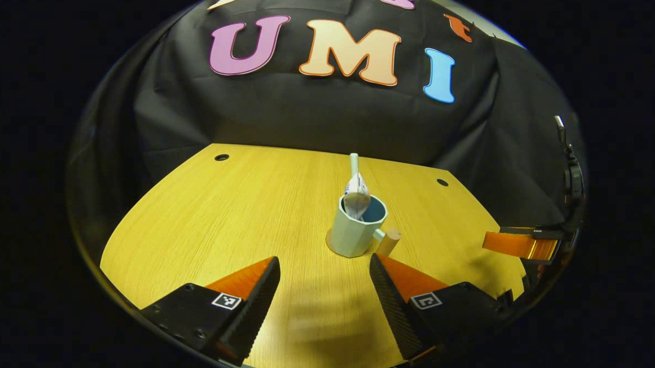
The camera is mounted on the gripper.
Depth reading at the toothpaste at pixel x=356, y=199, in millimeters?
Around 220 millimetres.

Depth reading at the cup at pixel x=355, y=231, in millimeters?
Around 237 millimetres.

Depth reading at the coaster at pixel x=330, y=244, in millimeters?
Around 295 millimetres.

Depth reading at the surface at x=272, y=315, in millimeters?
Around 166 millimetres.

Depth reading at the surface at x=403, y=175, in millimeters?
Around 591 millimetres.

